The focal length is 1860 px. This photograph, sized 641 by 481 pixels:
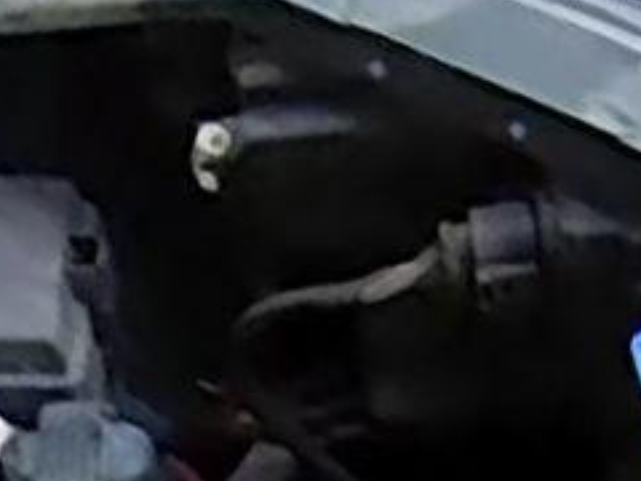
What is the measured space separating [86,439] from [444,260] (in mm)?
146

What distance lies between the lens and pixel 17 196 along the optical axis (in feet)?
2.473

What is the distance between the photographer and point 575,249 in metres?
0.634

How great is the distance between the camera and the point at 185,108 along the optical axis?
2.494ft

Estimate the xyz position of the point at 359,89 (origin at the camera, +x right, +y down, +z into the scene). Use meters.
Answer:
(0.014, -0.053, 0.662)

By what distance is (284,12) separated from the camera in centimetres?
67.8

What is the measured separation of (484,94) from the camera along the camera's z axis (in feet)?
2.098

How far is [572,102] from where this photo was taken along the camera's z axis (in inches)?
24.58

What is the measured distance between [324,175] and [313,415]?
16.9 cm

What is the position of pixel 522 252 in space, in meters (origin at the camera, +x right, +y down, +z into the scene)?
(0.070, 0.004, 0.643)

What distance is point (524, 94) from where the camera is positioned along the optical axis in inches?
24.85

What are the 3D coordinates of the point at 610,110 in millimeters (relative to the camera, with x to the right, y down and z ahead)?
(96, -43, 618)

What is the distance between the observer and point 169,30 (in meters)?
0.744

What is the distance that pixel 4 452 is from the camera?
0.676m
